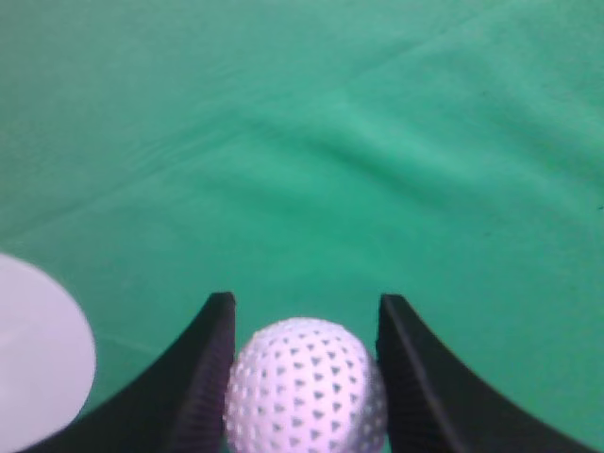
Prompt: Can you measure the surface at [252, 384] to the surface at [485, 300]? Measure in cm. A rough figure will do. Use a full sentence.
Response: The real-world distance between the surface at [252, 384] and the surface at [485, 300] is approximately 16 centimeters.

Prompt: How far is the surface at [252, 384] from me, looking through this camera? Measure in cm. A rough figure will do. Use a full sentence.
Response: Along the camera's viewing axis, the surface at [252, 384] is 10 centimeters out.

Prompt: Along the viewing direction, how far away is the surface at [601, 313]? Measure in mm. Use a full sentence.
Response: Relative to the camera, the surface at [601, 313] sits at a depth of 231 millimeters.

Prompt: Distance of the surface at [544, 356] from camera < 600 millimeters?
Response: Yes.

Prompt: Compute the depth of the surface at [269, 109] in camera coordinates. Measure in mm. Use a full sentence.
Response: The z-distance from the camera to the surface at [269, 109] is 215 millimeters.

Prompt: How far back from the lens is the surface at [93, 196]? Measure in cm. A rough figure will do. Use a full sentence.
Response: The camera sees the surface at [93, 196] at a depth of 23 centimeters.

